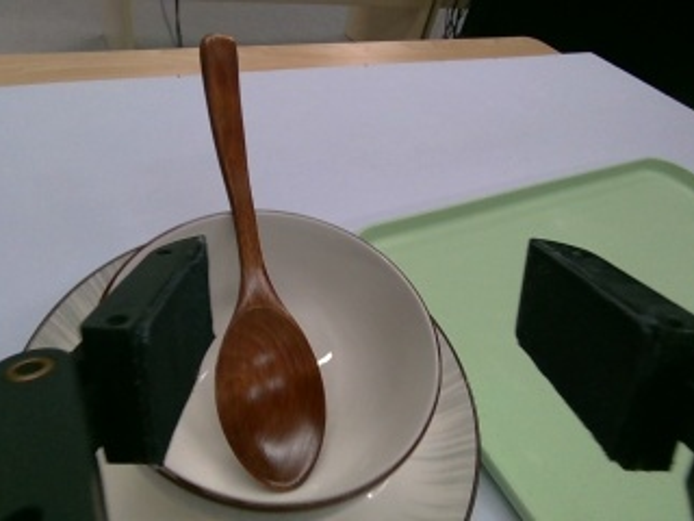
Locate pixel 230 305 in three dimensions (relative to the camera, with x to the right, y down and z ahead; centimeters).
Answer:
(-4.9, 1.9, 19.7)

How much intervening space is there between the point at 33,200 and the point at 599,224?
1.309ft

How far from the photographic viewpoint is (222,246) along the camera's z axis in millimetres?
189

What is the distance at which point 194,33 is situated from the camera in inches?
62.02

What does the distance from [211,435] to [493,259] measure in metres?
0.215

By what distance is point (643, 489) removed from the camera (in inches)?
8.97

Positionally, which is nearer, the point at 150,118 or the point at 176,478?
the point at 176,478

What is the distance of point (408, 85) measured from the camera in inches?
19.16

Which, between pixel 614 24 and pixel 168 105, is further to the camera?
pixel 614 24

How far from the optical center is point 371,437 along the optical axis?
0.556 feet

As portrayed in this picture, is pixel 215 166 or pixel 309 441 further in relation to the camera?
pixel 215 166

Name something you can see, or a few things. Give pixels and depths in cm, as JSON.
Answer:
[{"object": "cream bowl", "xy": [369, 326], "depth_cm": 19.5}, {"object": "wooden spoon", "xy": [259, 335], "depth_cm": 17.5}]

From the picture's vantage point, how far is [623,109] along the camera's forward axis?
1.852 feet

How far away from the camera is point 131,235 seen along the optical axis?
0.267 m

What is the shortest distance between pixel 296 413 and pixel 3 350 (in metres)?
0.144

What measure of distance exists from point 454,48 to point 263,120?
15.06 inches

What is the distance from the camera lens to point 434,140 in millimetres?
421

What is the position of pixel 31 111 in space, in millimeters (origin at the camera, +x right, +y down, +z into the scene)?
(-227, -107, 323)
